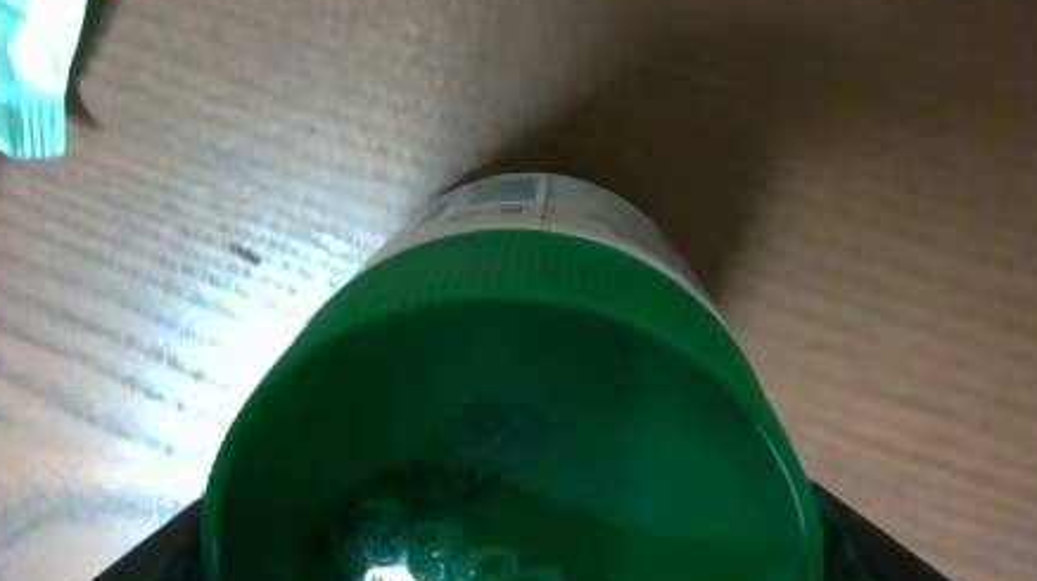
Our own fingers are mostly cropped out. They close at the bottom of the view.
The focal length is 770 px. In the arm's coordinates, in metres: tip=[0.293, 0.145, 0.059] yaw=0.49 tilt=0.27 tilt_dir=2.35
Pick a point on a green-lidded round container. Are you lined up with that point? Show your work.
Green-lidded round container: at (513, 530)
Where the gripper would land: (492, 559)
Offset right in the image ≈ 0.003 m
Offset up in the image ≈ 0.012 m
Image right, in the arm's axes = (cos(yaw), sin(yaw)) = (cos(0.49), sin(0.49)) = (0.882, 0.471)
Image up, in the arm's axes = (-sin(yaw), cos(yaw)) = (-0.471, 0.882)
Move = offset right * image right + offset up * image up = 0.003 * (0.882, 0.471) + 0.012 * (-0.471, 0.882) = (-0.003, 0.012) m
New position = tip + move = (0.293, 0.145) + (-0.003, 0.012) = (0.290, 0.157) m
Distance to move = sqrt((-0.003)^2 + 0.012^2) = 0.012 m
Lined up (within 0.02 m)? 0.012 < 0.02, so yes
